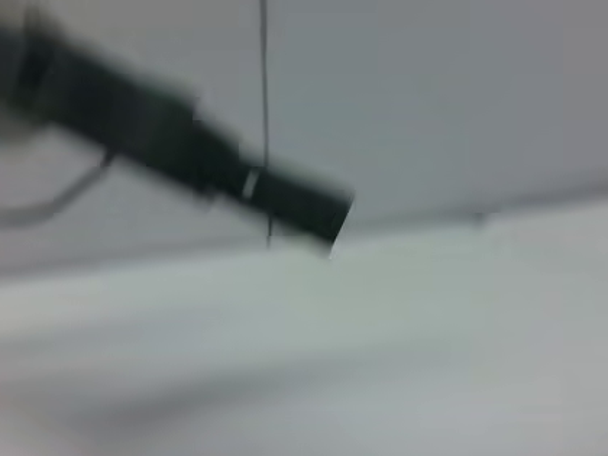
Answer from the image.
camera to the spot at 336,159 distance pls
839 mm
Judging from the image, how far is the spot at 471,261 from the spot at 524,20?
244 mm
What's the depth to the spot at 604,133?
943 mm
